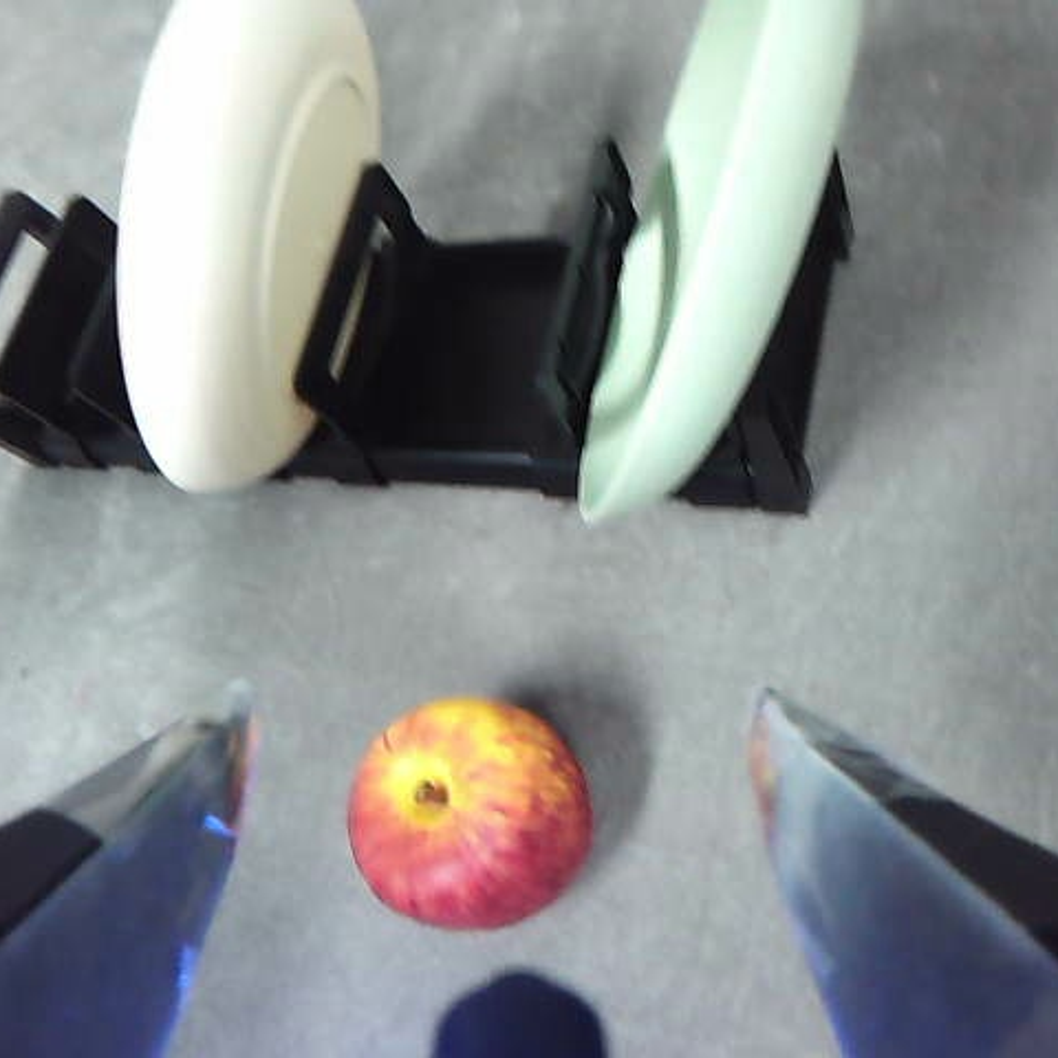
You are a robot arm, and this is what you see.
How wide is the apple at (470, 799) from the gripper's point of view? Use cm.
7.4 cm.
